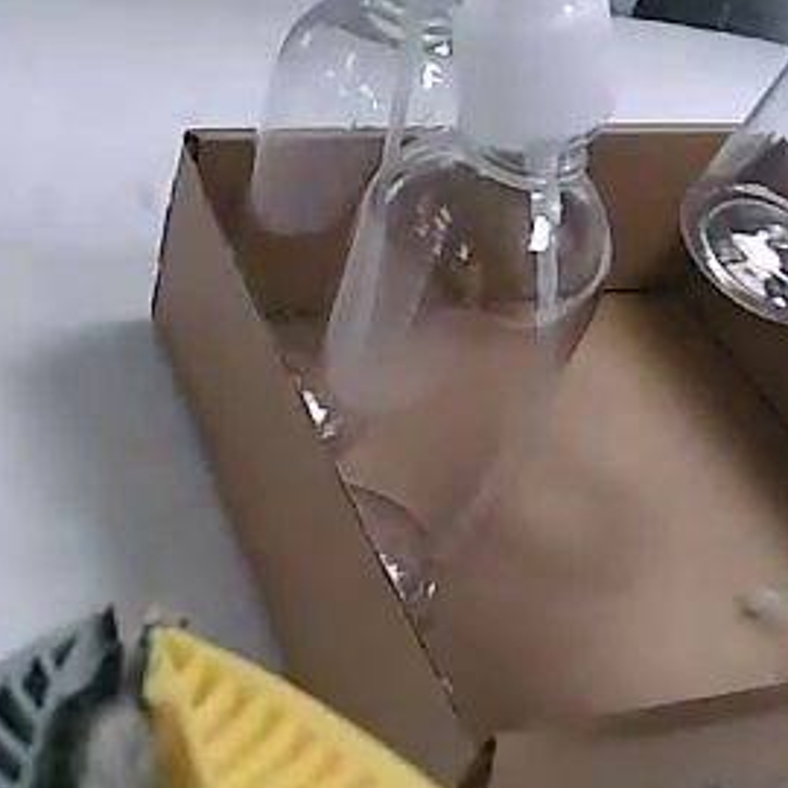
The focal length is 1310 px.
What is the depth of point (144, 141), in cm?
37.8
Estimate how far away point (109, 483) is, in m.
0.280
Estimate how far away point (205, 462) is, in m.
0.290
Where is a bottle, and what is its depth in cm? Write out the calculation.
Position in the image: (483, 249)
Edge pixels: (372, 184), (612, 249)
Size in pixels = sqrt((612 - 372)^2 + (249 - 184)^2) = 249 px
Actual size ≈ 4.1 cm
Depth = focal length * actual size / size in pixels = 1310 * 4.1 / 249 = 21.6 cm
